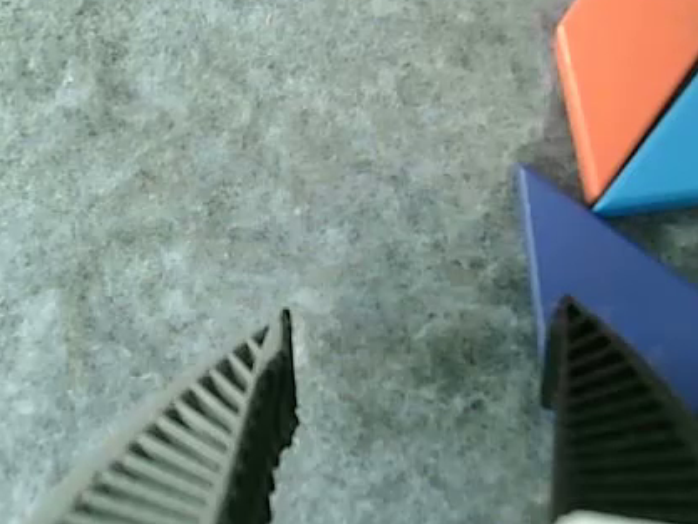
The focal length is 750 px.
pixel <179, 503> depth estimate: 89 millimeters
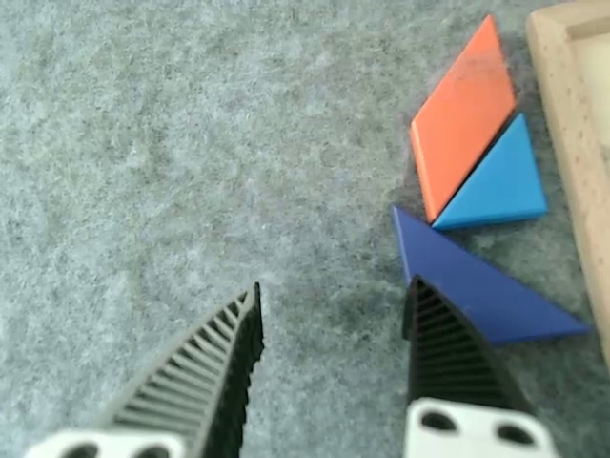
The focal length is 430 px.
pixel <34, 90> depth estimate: 207 millimeters
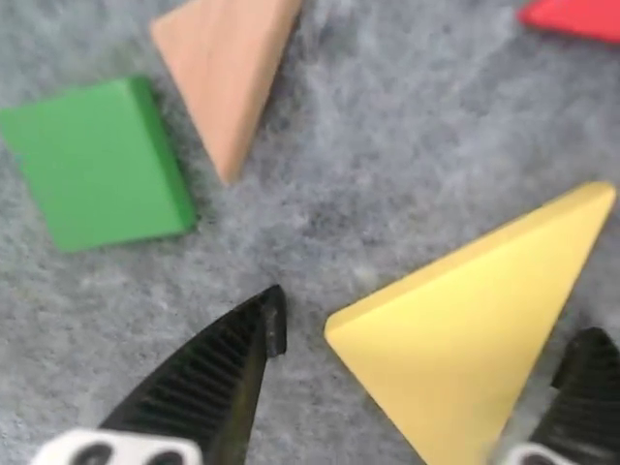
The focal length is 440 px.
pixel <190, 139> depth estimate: 103 millimeters
